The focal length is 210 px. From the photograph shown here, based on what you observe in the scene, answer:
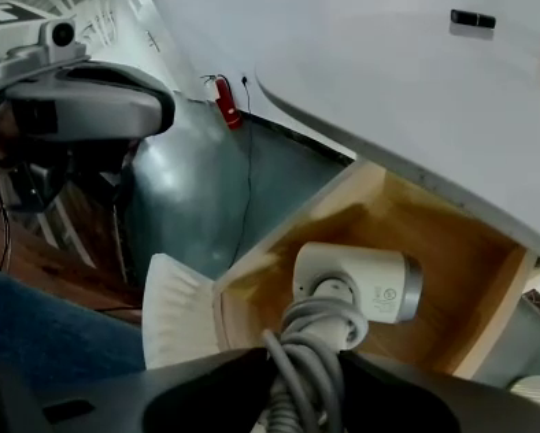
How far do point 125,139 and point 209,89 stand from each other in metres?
2.099

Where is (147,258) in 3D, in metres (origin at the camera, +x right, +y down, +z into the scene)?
(-0.912, 0.282, 1.427)

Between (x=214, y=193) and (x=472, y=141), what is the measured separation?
1596 millimetres

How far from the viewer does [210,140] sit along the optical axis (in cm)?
207.0

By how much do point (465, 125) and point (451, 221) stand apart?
22.1cm

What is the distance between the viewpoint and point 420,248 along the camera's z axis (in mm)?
242

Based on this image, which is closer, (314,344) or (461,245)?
(314,344)

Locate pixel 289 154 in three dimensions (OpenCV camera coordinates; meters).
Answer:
(0.140, -0.466, 1.525)

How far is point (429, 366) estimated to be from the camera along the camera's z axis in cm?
14.2

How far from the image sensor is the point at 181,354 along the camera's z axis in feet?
0.456

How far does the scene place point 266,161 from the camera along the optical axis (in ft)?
5.167

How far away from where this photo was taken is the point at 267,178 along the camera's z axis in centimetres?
145.8

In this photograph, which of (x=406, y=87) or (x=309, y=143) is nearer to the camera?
(x=406, y=87)

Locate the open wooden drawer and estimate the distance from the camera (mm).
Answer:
[468, 252], 202 mm

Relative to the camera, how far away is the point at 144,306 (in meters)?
0.145

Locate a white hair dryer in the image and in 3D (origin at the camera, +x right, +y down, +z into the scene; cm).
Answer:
[357, 282], at (6.2, 4.8, 13.4)

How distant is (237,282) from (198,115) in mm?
2900

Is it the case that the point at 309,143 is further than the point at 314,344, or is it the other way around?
the point at 309,143

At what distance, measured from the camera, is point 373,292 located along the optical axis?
0.422ft
